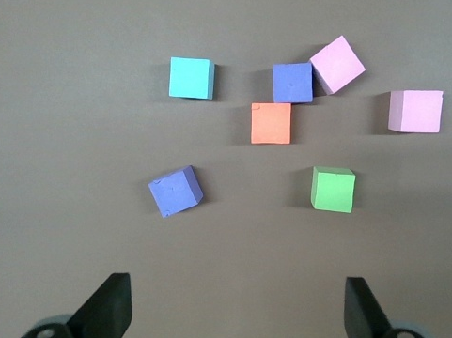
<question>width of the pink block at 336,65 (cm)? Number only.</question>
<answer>6.5</answer>
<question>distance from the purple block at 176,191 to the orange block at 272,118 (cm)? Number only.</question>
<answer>19.0</answer>
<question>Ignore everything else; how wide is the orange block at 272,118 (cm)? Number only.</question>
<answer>5.9</answer>
